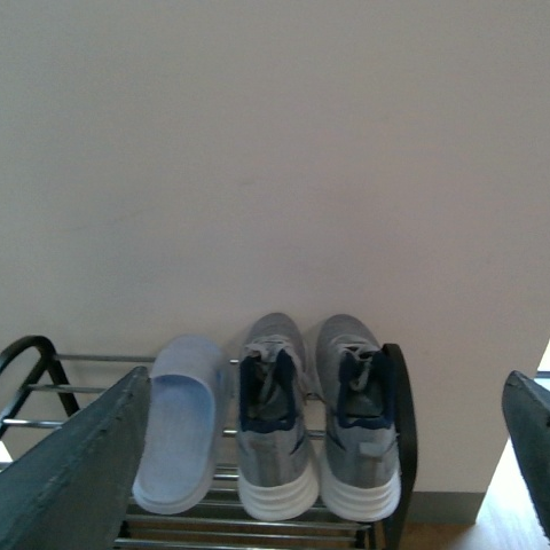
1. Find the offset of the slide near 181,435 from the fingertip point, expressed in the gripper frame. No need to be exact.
left: 0.13m, down: 0.32m, forward: 0.27m
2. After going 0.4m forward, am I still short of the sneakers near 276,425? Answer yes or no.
no
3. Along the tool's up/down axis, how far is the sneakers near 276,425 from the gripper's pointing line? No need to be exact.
down: 0.27m
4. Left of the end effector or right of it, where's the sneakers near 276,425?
left
